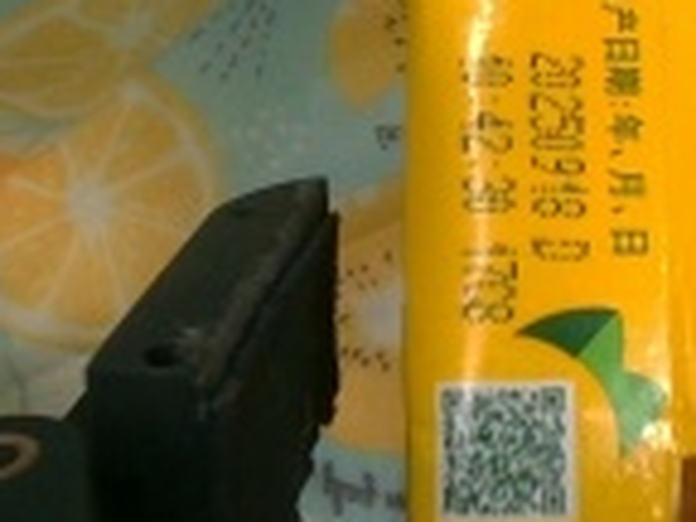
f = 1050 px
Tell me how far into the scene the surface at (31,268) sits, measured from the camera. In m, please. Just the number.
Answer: 0.193
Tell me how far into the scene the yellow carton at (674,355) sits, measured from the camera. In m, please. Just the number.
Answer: 0.076
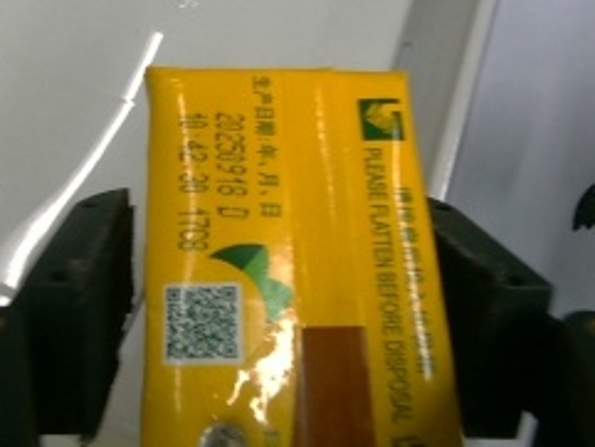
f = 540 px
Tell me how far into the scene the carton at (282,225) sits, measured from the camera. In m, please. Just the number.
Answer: 0.076
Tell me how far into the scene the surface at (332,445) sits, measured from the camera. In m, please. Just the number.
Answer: 0.071
